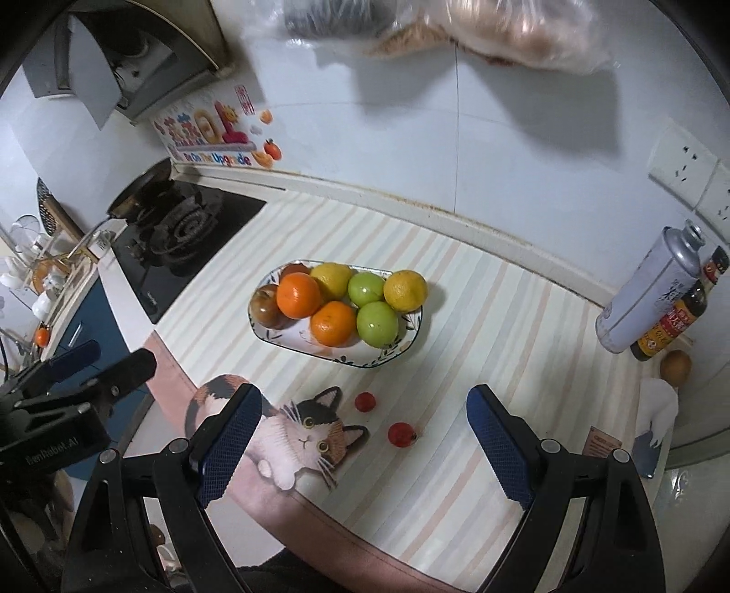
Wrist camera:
Depth of the spot at pixel x=335, y=398 from the viewer? Answer: 37 cm
what is distance between the spot at pixel x=389, y=91 and the spot at pixel x=345, y=193 Answer: 26 cm
Depth reading at the spot at pixel x=154, y=421? Answer: 119 cm
does the spot at pixel x=503, y=277 sit closer to the lens than the spot at pixel x=228, y=166 does Answer: yes
Is the spot at pixel x=267, y=521 more remote from the camera than the spot at pixel x=345, y=193? Answer: no
how far away is the spot at pixel x=389, y=91 from the camera in this shot Answer: 31 cm
What is the Euclidean distance between the spot at pixel x=335, y=398 and the spot at pixel x=503, y=277? Answer: 32 cm
